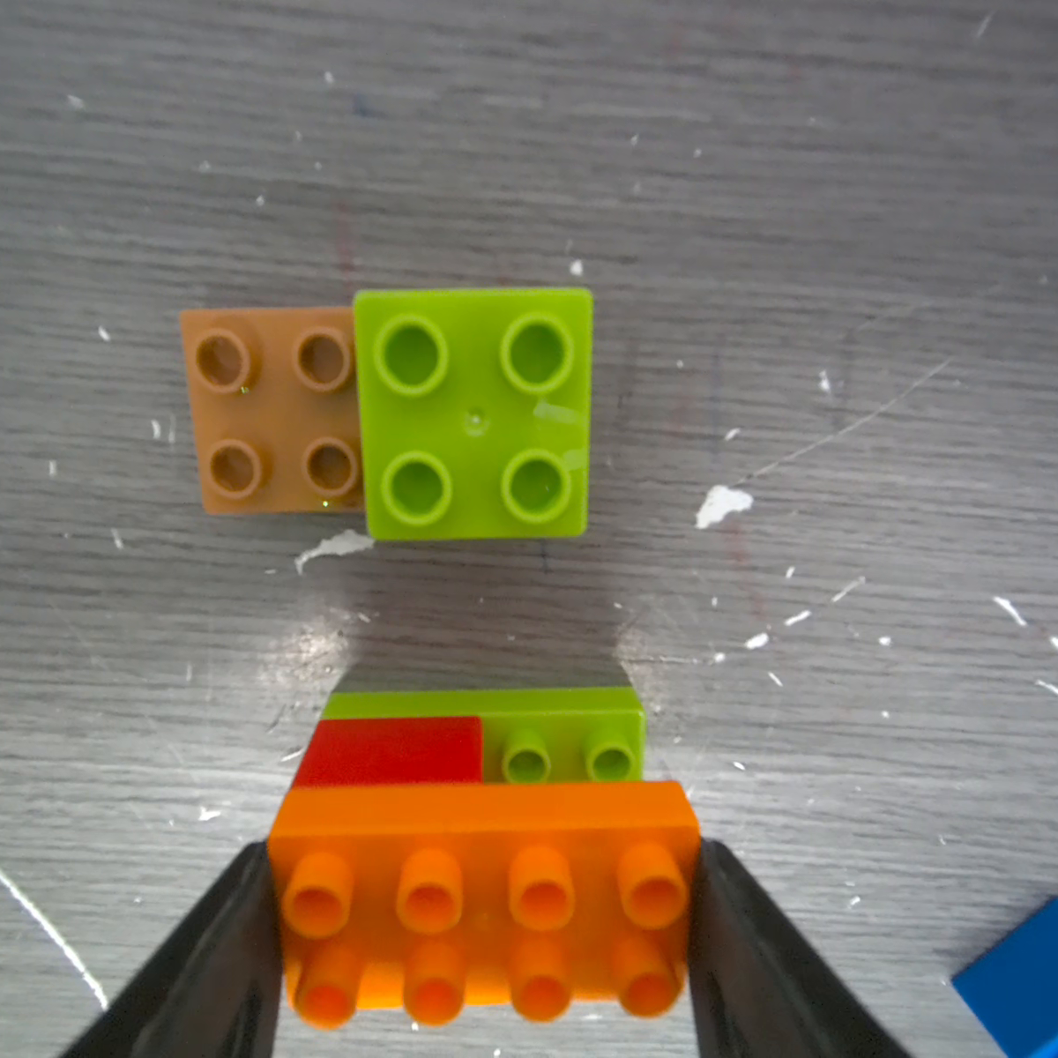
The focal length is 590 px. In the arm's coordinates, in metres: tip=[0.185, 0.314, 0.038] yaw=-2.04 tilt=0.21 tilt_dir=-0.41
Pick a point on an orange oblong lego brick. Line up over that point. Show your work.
Orange oblong lego brick: pixel (494, 894)
Where the gripper would land: (508, 869)
Error right in the image ≈ -0.002 m
Error up in the image ≈ 0.004 m
Image right, in the arm's axes = (cos(yaw), sin(yaw)) = (cos(-2.04), sin(-2.04)) = (-0.452, -0.892)
Image up, in the arm's axes = (-sin(yaw), cos(yaw)) = (0.892, -0.452)
Move = error right × image right + error up × image up = -0.002 × (-0.452, -0.892) + 0.004 × (0.892, -0.452) = (0.004, 0.000) m
Target = tip + move = (0.185, 0.314) + (0.004, 0.000) = (0.189, 0.314) m
Distance to move = √(0.004² + 0.000²) = 0.004 m
Lined up to begin with (within 0.02 m)? 0.004 < 0.02, so yes
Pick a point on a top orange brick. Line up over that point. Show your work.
Top orange brick: pixel (271, 361)
Where the gripper would land: (508, 869)
Error right in the image ≈ -0.038 m
Error up in the image ≈ 0.074 m
Image right, in the arm's axes = (cos(yaw), sin(yaw)) = (cos(-2.04), sin(-2.04)) = (-0.452, -0.892)
Image up, in the arm's axes = (-sin(yaw), cos(yaw)) = (0.892, -0.452)
Move = error right × image right + error up × image up = -0.038 × (-0.452, -0.892) + 0.074 × (0.892, -0.452) = (0.083, 0.000) m
Target = tip + move = (0.185, 0.314) + (0.083, 0.000) = (0.268, 0.314) m
Distance to move = √(0.083² + 0.000²) = 0.083 m
Lined up to begin with (within 0.02 m)? 0.083 ≥ 0.02, so no
